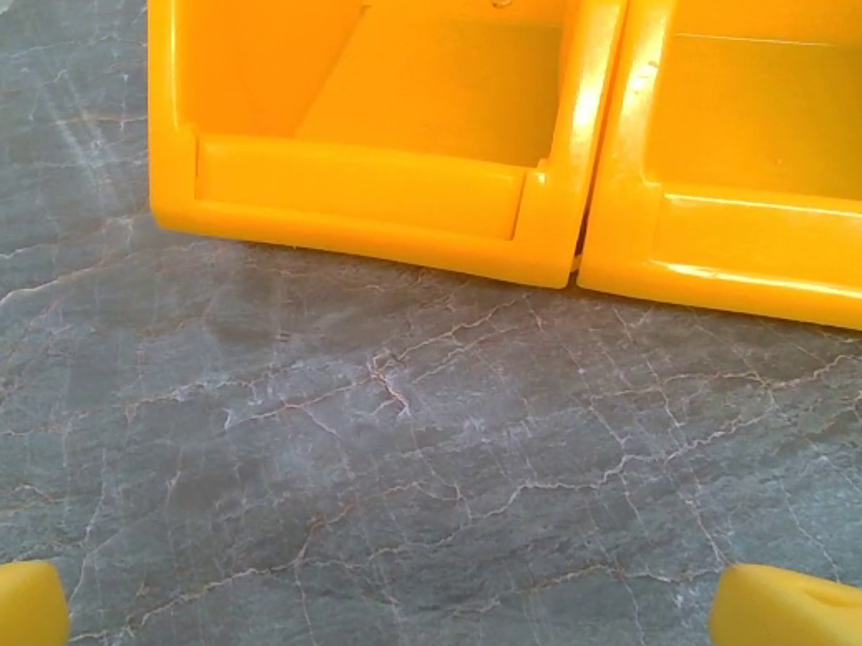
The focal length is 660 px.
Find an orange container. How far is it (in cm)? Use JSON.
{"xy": [399, 107], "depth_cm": 25.3}
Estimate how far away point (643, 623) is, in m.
0.141
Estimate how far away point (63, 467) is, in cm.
17.5
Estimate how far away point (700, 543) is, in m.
0.150
